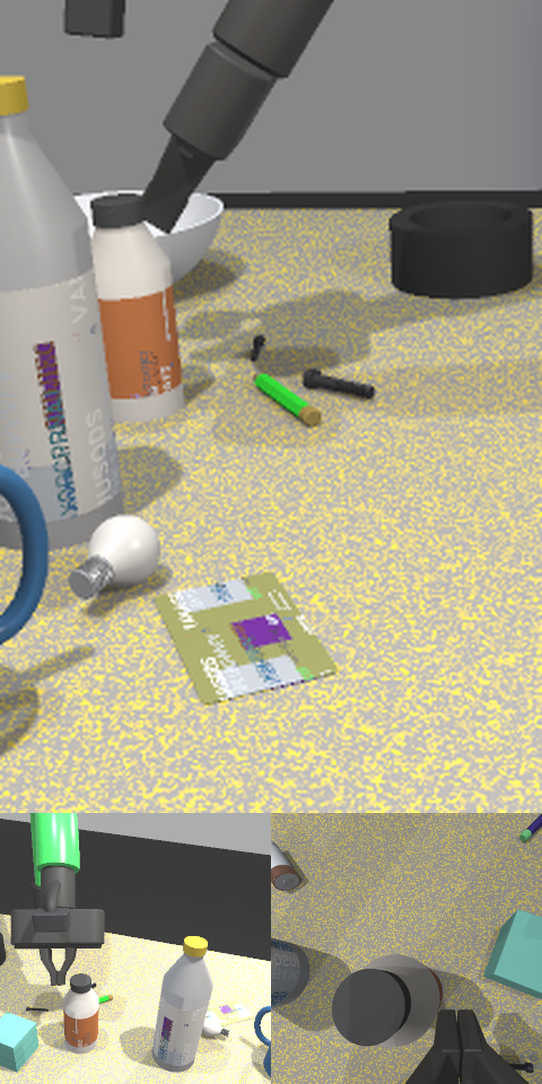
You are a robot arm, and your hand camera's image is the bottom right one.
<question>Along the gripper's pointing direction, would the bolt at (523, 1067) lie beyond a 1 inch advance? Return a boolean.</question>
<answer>true</answer>
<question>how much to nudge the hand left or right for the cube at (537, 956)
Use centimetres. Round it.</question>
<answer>right by 6 centimetres</answer>
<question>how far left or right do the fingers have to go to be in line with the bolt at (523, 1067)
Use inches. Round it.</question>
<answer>right by 3 inches</answer>
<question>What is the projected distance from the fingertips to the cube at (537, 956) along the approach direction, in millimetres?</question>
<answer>61 millimetres</answer>
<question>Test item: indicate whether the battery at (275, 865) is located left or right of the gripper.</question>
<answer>left</answer>
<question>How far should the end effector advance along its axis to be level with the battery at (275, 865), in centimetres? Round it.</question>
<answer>16 centimetres</answer>
